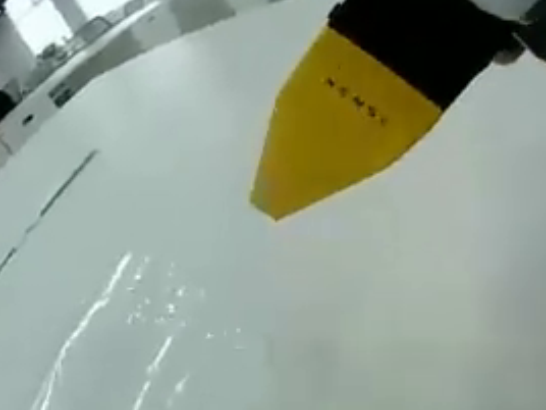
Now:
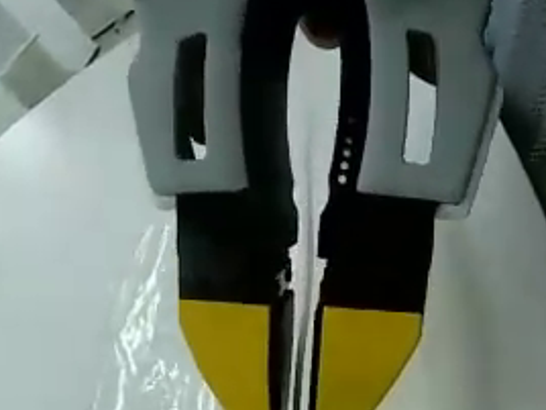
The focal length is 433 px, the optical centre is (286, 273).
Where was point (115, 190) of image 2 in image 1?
[235, 129]
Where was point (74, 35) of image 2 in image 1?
out of view
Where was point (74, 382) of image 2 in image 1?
[114, 306]
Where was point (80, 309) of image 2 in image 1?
[152, 234]
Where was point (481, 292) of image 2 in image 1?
out of view
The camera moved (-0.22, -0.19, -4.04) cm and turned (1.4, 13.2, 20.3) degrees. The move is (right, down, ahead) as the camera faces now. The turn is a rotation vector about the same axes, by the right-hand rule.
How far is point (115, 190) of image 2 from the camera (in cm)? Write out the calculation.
Same point in image 1: (235, 129)
Lens distortion: too large to triangulate
Depth by eye ≈ 37.8 cm
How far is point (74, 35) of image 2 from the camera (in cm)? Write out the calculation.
Same point in image 1: out of view, so can't triangulate
Depth by eye ≈ 325.5 cm
